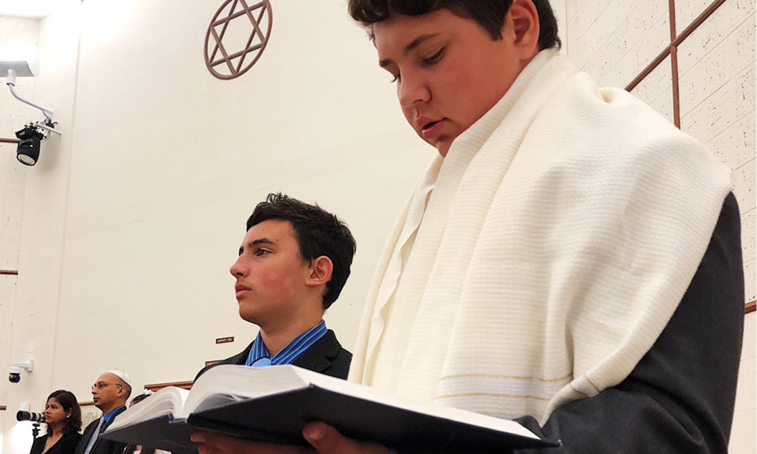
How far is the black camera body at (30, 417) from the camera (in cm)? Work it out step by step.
Opposite edges: (16, 415), (44, 417)
Actual span: about 28.6 cm
Apparent span = sqrt((44 - 16)^2 + (417 - 415)^2) = 28 px
Focal length: about 790 px
Distance from the camera = focal length * actual span / apparent span = 790 * 28.6 / 28 = 806.9 cm
